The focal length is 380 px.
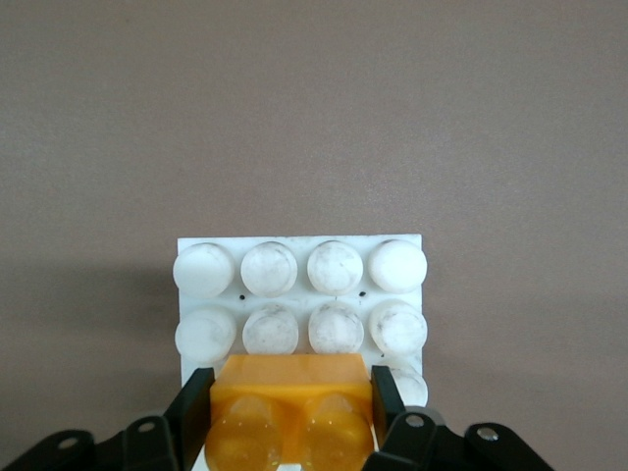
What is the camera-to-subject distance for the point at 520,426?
0.701 feet

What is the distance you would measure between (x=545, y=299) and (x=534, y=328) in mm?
17

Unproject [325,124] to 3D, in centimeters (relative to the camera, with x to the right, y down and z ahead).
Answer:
(0.4, -6.2, 20.3)

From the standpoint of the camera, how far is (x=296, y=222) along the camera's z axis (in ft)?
0.668

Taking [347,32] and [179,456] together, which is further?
[347,32]

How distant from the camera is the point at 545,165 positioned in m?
0.210

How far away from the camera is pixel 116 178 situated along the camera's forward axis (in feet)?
0.647

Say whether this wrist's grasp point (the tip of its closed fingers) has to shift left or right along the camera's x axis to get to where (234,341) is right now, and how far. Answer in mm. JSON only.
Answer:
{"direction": "left", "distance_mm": 31}

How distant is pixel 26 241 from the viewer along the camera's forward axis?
0.195 m

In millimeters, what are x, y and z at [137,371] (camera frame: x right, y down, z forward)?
(-95, 70, 201)

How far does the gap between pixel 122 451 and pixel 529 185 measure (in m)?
0.220

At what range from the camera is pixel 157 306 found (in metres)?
0.201

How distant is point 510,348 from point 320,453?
140 mm

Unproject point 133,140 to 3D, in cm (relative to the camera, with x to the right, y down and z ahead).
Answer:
(-9.6, -5.2, 19.7)

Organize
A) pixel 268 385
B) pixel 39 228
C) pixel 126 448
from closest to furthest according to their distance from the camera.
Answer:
pixel 126 448, pixel 268 385, pixel 39 228

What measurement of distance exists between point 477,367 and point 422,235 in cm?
8.1

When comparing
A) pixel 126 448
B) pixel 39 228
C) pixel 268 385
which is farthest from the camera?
pixel 39 228

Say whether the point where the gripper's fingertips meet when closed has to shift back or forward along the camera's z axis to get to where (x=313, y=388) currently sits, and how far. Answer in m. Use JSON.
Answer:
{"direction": "back", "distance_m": 0.024}

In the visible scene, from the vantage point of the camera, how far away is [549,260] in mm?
212

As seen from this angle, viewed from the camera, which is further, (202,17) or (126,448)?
(202,17)

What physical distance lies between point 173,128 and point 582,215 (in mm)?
230

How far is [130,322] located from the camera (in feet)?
0.656

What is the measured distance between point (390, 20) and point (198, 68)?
105 mm

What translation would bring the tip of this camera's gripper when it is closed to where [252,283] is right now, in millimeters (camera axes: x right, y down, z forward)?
(-20, -42, 16)

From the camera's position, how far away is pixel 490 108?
8.18 inches

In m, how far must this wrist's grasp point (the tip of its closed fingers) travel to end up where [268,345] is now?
0.024

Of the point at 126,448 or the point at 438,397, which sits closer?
the point at 126,448
